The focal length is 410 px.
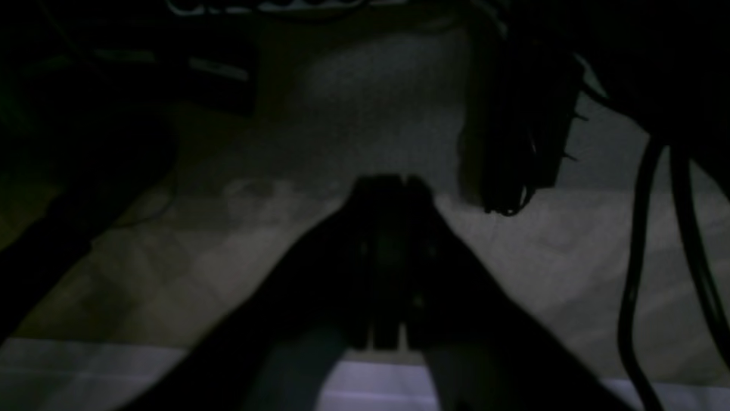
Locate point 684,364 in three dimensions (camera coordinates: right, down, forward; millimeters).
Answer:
(910, 451, 1101)

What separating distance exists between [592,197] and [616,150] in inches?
4.13

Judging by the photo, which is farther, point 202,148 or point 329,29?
point 202,148

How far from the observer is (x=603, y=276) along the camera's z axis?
0.912m

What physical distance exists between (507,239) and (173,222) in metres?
0.737

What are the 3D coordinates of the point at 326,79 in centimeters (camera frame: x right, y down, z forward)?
(-6.5, -21.5, 71.8)

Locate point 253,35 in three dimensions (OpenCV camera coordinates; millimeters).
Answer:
(-180, -276, 692)

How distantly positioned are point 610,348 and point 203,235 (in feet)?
3.497

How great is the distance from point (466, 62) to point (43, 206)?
883 millimetres

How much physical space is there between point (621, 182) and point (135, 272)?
112.3 cm

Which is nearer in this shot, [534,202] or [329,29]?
[329,29]

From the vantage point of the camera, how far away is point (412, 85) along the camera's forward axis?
708mm

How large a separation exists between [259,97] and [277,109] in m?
0.035

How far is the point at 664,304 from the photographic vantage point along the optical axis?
38.76 inches

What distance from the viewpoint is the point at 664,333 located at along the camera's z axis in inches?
40.98

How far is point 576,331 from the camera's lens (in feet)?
3.323

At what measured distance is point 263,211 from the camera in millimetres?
892

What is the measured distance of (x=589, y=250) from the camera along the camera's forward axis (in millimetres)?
874

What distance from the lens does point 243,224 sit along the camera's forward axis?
91.7cm

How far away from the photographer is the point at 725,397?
1.128m

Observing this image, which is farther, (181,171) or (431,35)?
(181,171)
